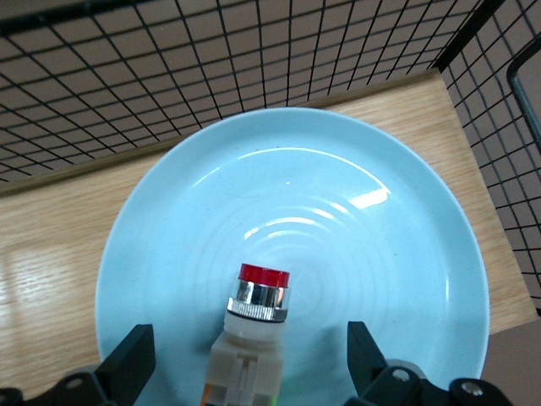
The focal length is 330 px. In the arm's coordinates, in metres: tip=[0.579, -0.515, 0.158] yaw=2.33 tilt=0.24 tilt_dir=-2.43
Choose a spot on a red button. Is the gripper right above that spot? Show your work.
Red button: at (254, 274)
Where the gripper would land: (252, 330)
Error right in the image ≈ 0.003 m
Error up in the image ≈ 0.029 m
Image right, in the arm's axes = (cos(yaw), sin(yaw)) = (cos(2.33), sin(2.33)) = (-0.688, 0.725)
Image up, in the arm's axes = (-sin(yaw), cos(yaw)) = (-0.725, -0.688)
Move = error right × image right + error up × image up = 0.003 × (-0.688, 0.725) + 0.029 × (-0.725, -0.688) = (-0.023, -0.018) m
Goal = tip + move = (0.579, -0.515) + (-0.023, -0.018) = (0.556, -0.533) m
Length of the move = √((-0.023)² + (-0.018)²) = 0.029 m
Lined up (within 0.02 m)? 0.029 ≥ 0.02, so no
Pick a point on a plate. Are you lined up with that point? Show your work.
Plate: at (310, 194)
Where the gripper would land: (252, 330)
Error right in the image ≈ 0.031 m
Error up in the image ≈ 0.069 m
Image right, in the arm's axes = (cos(yaw), sin(yaw)) = (cos(2.33), sin(2.33)) = (-0.688, 0.725)
Image up, in the arm's axes = (-sin(yaw), cos(yaw)) = (-0.725, -0.688)
Move = error right × image right + error up × image up = 0.031 × (-0.688, 0.725) + 0.069 × (-0.725, -0.688) = (-0.071, -0.025) m
Goal = tip + move = (0.579, -0.515) + (-0.071, -0.025) = (0.508, -0.540) m
Length of the move = √((-0.071)² + (-0.025)²) = 0.075 m
Lined up (within 0.02 m)? 0.075 ≥ 0.02, so no
